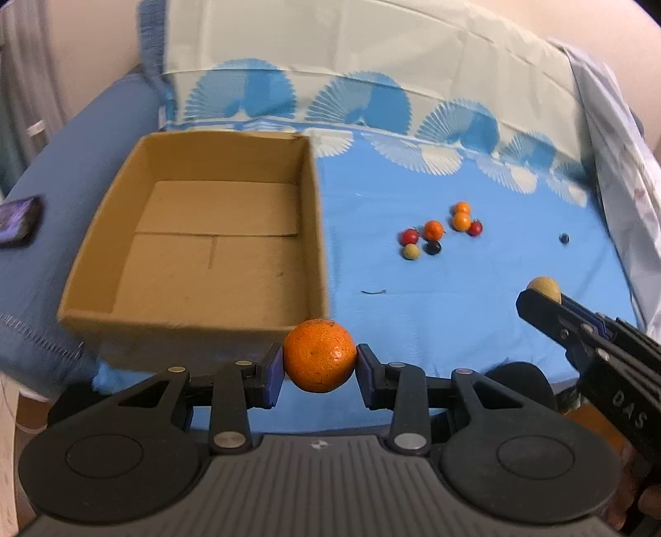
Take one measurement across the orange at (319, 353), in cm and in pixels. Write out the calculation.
Real size: about 3.3 cm
Endpoints: (318, 318), (321, 393)
Size in the image = sqrt((321 - 318)^2 + (393 - 318)^2) = 75 px
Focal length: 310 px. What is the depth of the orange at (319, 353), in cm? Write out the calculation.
Depth = focal length * real size / size in the image = 310 * 3.3 / 75 = 13.6 cm
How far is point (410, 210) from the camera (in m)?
0.574
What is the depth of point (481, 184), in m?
0.671
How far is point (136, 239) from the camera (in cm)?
40.8
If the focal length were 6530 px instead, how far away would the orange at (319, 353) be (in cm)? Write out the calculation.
Depth = focal length * real size / size in the image = 6530 * 3.3 / 75 = 287.3 cm
